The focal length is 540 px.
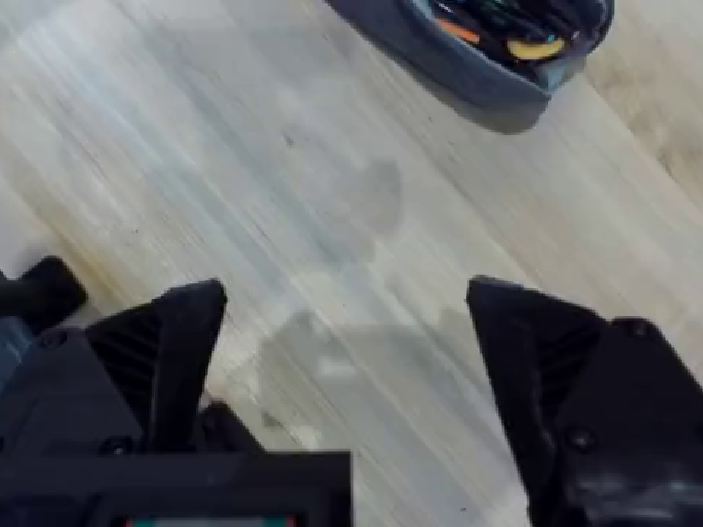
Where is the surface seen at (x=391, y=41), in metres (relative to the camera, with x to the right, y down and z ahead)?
(0.031, -0.172, 0.413)

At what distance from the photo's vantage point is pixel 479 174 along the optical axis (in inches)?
16.60

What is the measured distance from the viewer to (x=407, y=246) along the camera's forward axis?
420 millimetres

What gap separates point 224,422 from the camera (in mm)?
403

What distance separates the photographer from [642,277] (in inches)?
16.57

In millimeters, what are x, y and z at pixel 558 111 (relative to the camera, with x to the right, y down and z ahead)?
(163, -120, 423)

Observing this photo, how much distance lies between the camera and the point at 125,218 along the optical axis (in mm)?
417

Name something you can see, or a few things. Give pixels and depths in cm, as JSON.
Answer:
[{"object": "bag", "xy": [491, 66], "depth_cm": 36.5}]

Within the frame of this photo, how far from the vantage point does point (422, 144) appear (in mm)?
422

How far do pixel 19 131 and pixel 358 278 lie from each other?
0.292 metres

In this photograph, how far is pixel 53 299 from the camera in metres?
0.397

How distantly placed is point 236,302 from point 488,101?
245 mm

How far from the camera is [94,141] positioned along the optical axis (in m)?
0.418

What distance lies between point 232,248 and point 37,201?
158mm

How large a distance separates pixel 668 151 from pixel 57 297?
485 mm
